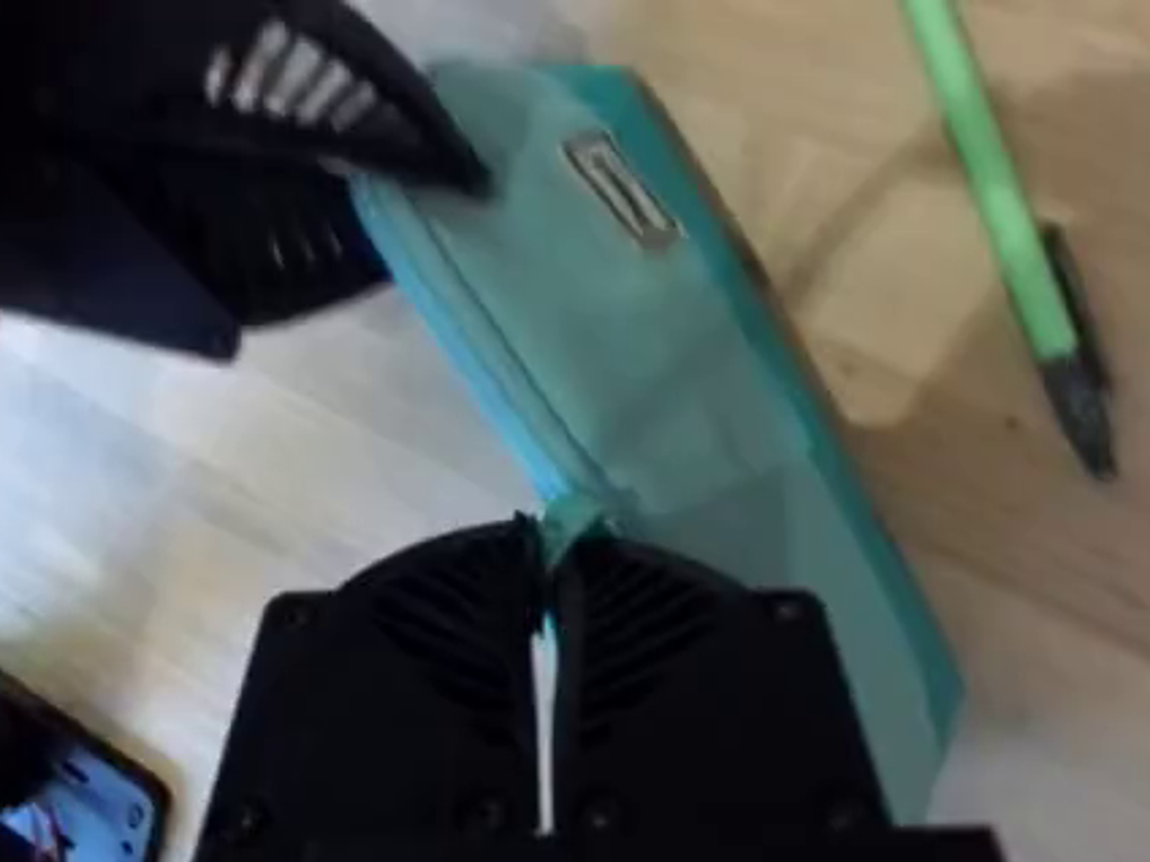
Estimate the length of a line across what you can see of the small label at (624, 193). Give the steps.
Real size ~ 3.5 cm
Opposite edges: (579, 136), (664, 245)
Apparent size = sqrt((664 - 579)**2 + (245 - 136)**2) = 138 px
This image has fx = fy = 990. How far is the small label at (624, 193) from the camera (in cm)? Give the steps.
Depth = focal length * real size / apparent size = 990 * 3.5 / 138 = 25.1 cm
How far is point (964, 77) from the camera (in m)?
0.249
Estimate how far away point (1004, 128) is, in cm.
25.4
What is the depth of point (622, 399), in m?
0.231
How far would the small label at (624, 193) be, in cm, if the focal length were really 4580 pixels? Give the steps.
Depth = focal length * real size / apparent size = 4580 * 3.5 / 138 = 116.2 cm
